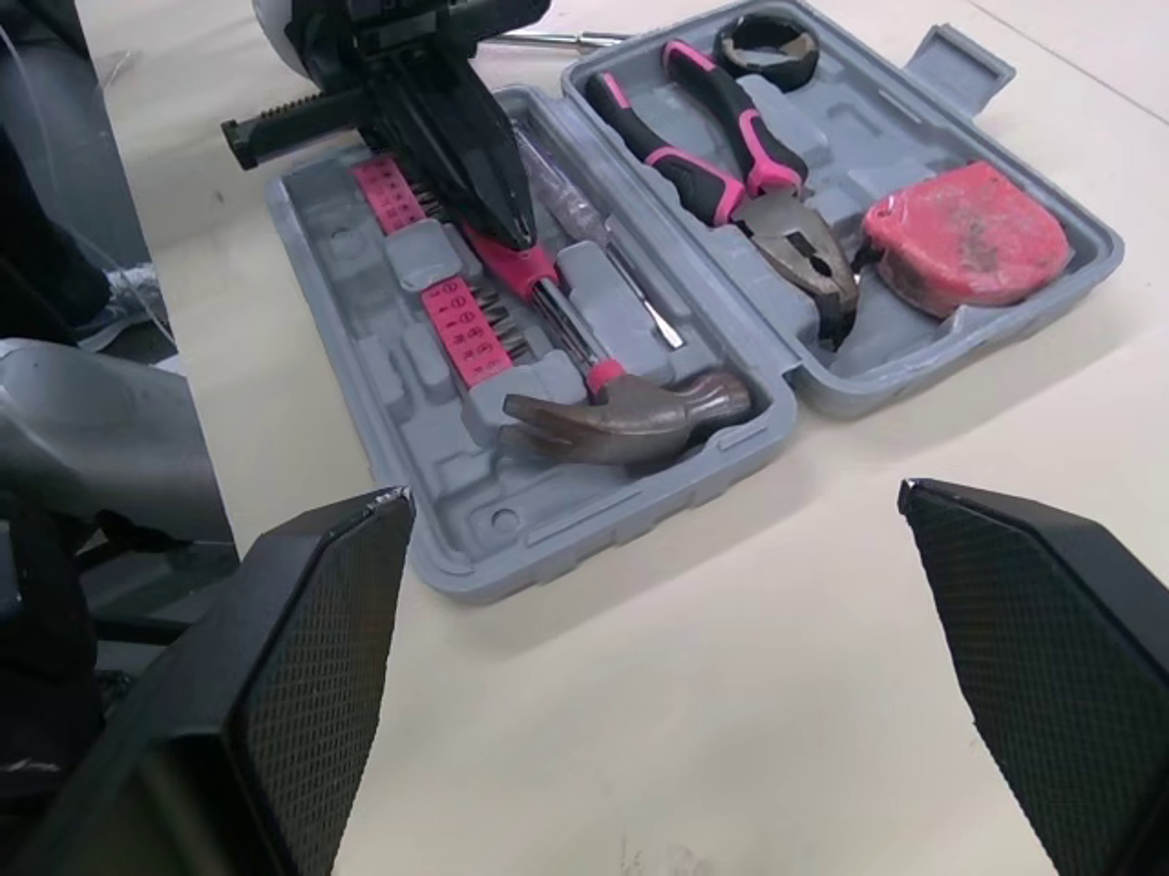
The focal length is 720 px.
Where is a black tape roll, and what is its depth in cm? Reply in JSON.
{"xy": [766, 41], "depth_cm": 32.9}
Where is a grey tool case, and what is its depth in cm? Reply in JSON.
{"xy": [530, 521], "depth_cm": 21.2}
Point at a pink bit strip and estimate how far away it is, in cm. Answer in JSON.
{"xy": [448, 300], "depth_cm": 24.5}
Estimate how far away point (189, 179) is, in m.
0.317
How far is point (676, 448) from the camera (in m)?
0.212
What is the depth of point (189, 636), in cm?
6.3
